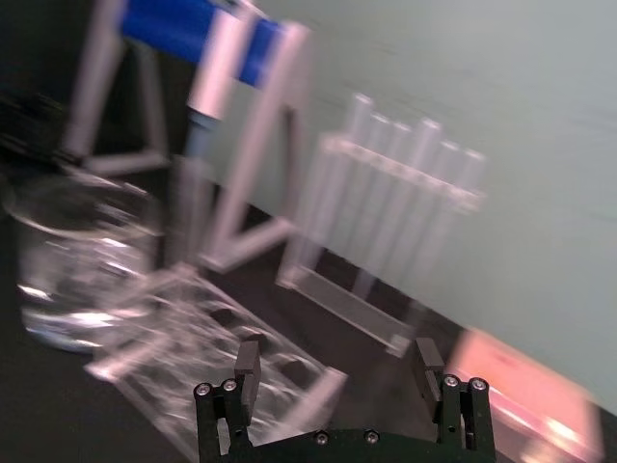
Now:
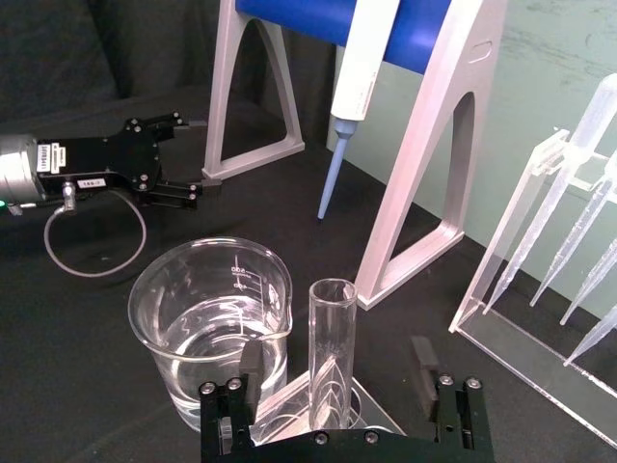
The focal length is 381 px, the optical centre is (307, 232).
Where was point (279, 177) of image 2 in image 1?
[141, 180]
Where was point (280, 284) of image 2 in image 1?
[147, 214]
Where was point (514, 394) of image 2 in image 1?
[322, 317]
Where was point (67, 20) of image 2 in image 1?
out of view
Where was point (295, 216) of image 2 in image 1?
[155, 209]
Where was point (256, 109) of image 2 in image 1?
[120, 128]
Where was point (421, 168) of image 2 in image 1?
[257, 152]
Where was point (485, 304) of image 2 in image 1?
[305, 265]
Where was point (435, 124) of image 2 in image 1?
[265, 121]
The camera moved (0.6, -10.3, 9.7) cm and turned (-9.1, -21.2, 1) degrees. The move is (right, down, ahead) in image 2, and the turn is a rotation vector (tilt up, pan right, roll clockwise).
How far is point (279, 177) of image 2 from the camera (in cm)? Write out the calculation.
In image 1: (141, 180)
Lens distortion: small
With the camera's turn undone = (141, 180) rotated by (9.1, 21.2, -1) degrees = (288, 125)
Shift in y = 125 − 177 = -52 px
Pixels from centre = 125 − 232 = -107 px
Depth = (focal length × move down − pixels from centre × move ahead) / shift = (381 × (-10.3) − (-107) × 9.7) / (-52) = (-3924.3 − (-1037.9)) / (-52) = -2886.4 / (-52) = 55.5 cm
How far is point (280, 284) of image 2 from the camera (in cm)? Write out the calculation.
In image 1: (147, 214)
Lens distortion: small
With the camera's turn undone = (147, 214) rotated by (9.1, 21.2, -1) degrees = (294, 157)
Shift in y = 157 − 284 = -127 px
Pixels from centre = 157 − 232 = -75 px
Depth = (focal length × move down − pixels from centre × move ahead) / shift = (381 × (-10.3) − (-75) × 9.7) / (-127) = (-3924.3 − (-727.5)) / (-127) = -3196.8 / (-127) = 25.2 cm
